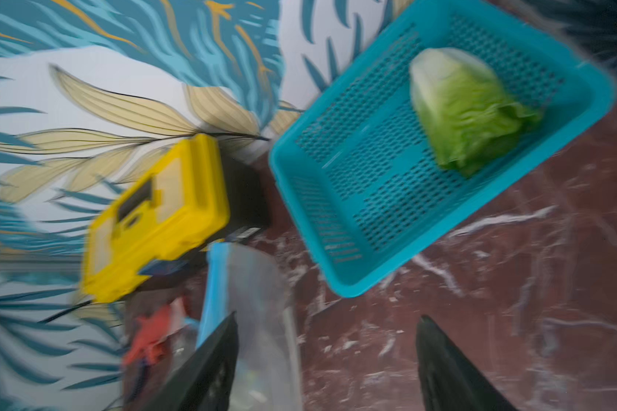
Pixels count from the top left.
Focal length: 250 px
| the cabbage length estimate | 17 cm. |
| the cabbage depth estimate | 29 cm. |
